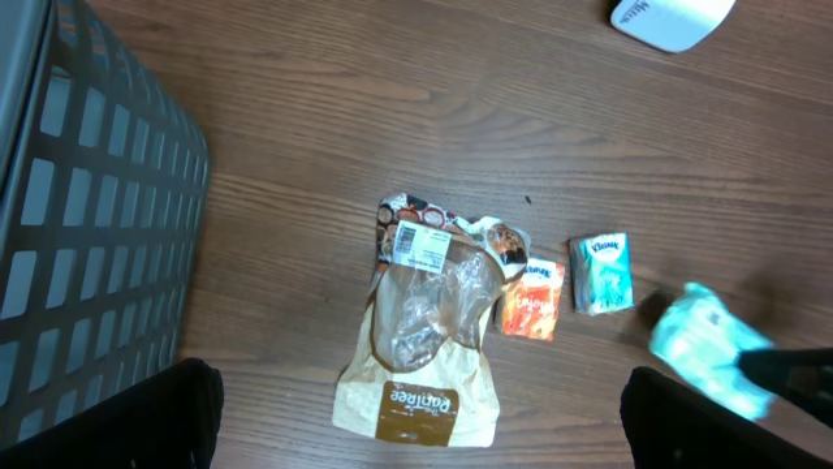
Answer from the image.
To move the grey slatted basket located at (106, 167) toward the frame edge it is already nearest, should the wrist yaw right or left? right
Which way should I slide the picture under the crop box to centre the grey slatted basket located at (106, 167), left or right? right
